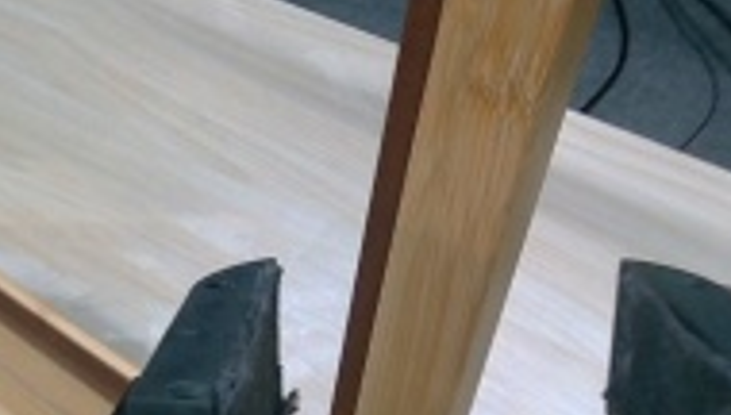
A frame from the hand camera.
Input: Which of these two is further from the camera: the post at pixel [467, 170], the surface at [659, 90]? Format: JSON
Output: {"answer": "surface at [659, 90]"}
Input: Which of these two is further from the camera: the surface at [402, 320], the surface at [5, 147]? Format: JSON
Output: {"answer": "surface at [5, 147]"}
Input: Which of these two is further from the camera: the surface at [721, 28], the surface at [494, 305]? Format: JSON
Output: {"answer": "surface at [721, 28]"}
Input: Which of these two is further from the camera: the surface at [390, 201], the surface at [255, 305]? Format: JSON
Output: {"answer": "surface at [390, 201]"}
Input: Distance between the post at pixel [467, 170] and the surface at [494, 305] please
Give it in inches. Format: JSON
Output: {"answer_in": 1.0}
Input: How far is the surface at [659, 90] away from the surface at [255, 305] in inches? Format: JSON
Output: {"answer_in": 53.1}
